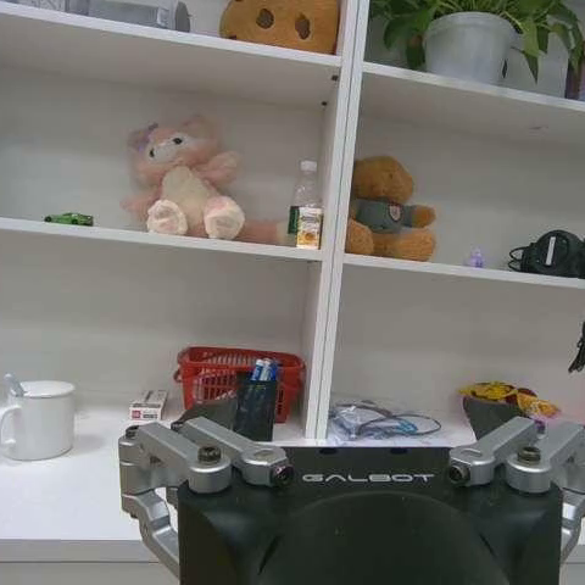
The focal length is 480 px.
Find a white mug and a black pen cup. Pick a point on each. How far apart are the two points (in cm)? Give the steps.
White mug: at (35, 418), depth ≈ 67.6 cm
Black pen cup: at (257, 400), depth ≈ 83.5 cm
Gap in the image plane ≈ 29.4 cm
Depth gap = 83.5 - 67.6 = 15.9 cm
Straight-line distance = sqrt(gap in the image plane^2 + depth gap^2) = sqrt(29.4^2 + 15.9^2) = 33.4 cm
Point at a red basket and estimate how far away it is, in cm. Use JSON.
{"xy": [235, 371], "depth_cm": 90.0}
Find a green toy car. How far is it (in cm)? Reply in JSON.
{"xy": [70, 219], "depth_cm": 83.9}
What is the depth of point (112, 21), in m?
0.783
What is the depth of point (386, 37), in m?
0.948
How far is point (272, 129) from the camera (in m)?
1.067
